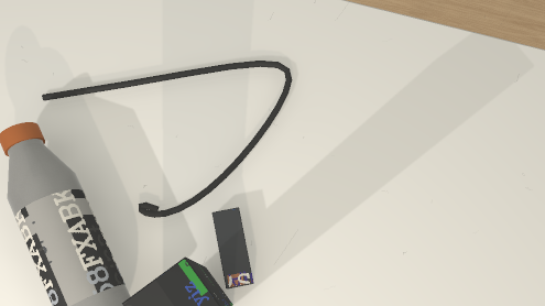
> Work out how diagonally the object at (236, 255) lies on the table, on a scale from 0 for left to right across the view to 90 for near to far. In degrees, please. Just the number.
79
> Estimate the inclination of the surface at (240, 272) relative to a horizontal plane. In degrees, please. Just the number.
0
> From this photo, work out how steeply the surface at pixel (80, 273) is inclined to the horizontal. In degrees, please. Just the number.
16
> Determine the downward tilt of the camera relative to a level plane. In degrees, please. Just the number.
76
